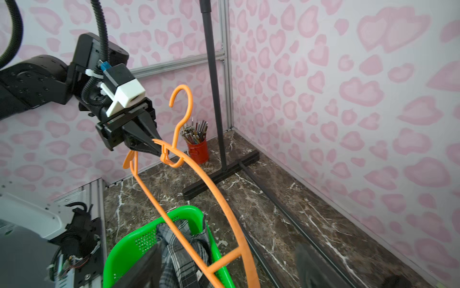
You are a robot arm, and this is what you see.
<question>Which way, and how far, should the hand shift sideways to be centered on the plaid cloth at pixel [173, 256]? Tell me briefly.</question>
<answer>Close to 0.115 m to the left.</answer>
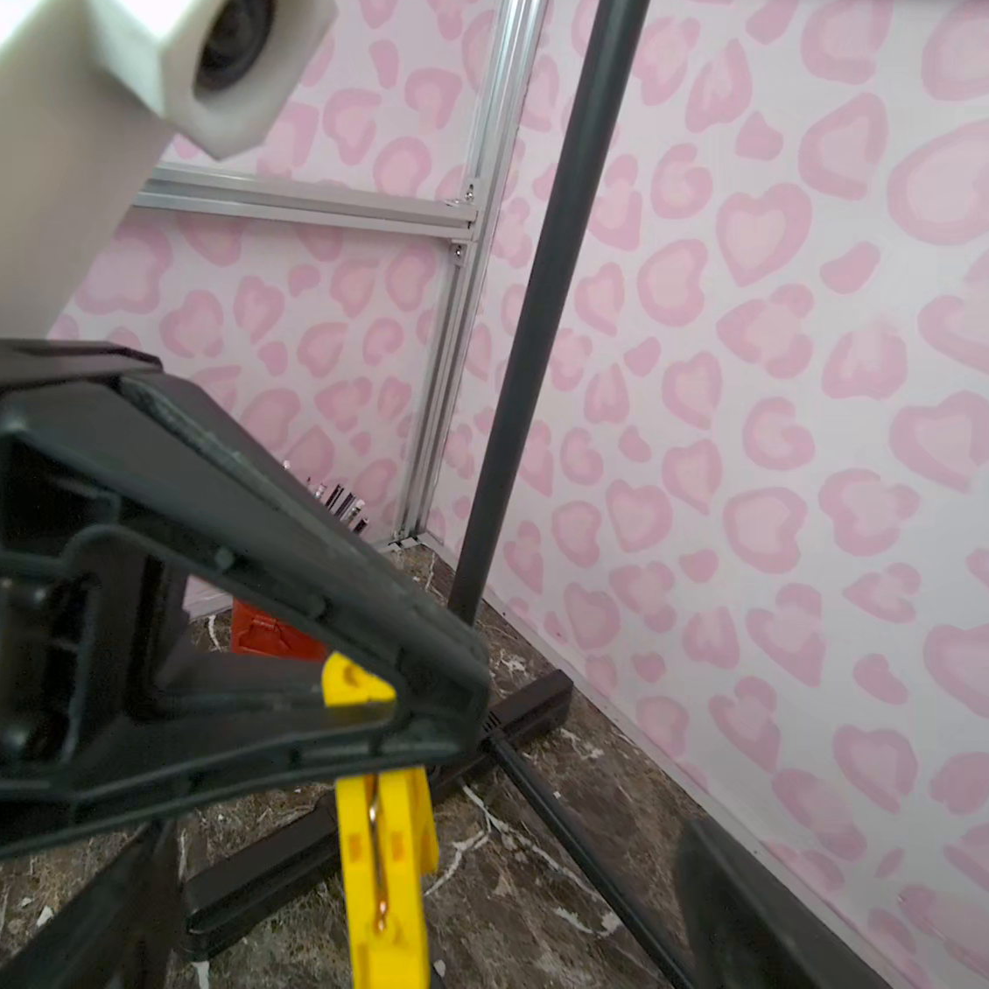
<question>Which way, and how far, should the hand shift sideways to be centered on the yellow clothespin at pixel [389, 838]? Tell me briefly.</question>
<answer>Close to 0.007 m to the left.</answer>
